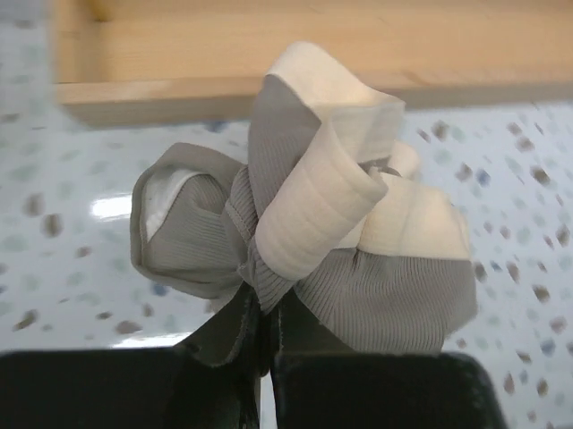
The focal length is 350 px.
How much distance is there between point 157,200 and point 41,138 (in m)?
0.217

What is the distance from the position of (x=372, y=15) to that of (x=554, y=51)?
0.215 metres

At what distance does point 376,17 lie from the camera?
35.5 centimetres

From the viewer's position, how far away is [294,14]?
13.41 inches

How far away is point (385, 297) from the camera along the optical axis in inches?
5.94

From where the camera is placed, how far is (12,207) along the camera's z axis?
0.965ft

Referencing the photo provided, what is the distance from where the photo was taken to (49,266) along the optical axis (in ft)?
0.969

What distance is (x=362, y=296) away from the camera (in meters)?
0.147

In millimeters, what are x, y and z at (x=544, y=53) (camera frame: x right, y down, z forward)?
(282, -184, 385)

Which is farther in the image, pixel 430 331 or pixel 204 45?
pixel 204 45

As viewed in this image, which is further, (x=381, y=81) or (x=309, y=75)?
(x=381, y=81)

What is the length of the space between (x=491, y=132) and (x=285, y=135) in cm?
33.5

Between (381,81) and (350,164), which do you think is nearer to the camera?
(350,164)

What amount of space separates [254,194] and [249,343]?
2.48 inches

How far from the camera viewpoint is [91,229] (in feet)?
0.994

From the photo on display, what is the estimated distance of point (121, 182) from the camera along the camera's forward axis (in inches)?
12.19

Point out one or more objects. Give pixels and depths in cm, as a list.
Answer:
- cloth (304, 223): 10.5 cm

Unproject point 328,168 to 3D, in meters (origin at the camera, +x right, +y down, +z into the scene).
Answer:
(0.010, -0.014, 0.101)
